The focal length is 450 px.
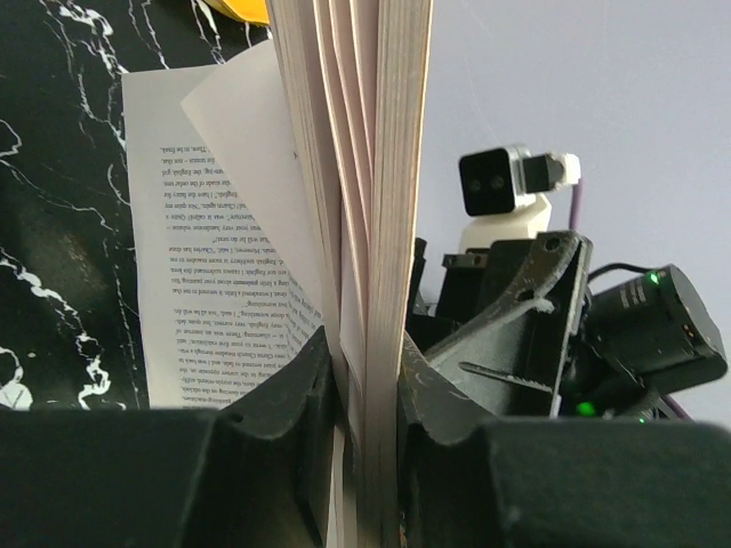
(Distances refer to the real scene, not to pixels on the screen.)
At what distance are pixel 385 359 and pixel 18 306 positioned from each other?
9.67 inches

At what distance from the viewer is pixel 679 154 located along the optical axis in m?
0.465

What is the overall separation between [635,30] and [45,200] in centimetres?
51.5

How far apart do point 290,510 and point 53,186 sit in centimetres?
28.2

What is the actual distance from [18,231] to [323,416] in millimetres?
247

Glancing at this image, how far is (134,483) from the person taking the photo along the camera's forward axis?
0.031m

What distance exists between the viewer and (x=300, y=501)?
6.7cm

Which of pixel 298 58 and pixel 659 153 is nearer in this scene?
pixel 298 58

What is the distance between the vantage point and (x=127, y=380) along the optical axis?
0.292 metres

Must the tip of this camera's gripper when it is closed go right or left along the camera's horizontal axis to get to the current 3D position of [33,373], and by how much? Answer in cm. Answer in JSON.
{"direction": "left", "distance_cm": 18.6}

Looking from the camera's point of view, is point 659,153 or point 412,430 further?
point 659,153

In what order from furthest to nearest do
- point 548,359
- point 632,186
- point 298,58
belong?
point 632,186 → point 548,359 → point 298,58

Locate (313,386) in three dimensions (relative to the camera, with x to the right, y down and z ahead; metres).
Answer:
(-0.011, 0.022, 0.092)

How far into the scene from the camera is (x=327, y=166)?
96mm

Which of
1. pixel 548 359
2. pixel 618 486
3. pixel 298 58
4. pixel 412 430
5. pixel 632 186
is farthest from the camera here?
pixel 632 186

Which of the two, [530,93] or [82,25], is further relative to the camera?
[530,93]

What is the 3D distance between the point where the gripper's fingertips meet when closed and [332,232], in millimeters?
57

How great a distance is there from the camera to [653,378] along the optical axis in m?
0.262

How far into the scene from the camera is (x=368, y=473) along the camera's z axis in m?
0.106

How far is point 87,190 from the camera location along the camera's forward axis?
11.02 inches

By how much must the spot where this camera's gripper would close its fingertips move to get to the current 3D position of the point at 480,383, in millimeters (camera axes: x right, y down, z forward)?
(52, 27, 49)

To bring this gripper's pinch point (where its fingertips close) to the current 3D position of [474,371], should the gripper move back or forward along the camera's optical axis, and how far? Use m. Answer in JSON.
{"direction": "forward", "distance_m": 0.047}

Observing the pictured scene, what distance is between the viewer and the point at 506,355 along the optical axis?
20.6cm

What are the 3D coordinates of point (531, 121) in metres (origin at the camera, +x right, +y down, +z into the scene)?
(0.188, -0.179, 0.505)

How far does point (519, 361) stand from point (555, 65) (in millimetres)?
389

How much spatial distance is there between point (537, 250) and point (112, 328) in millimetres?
263

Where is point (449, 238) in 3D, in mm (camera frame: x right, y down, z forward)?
(115, -56, 625)
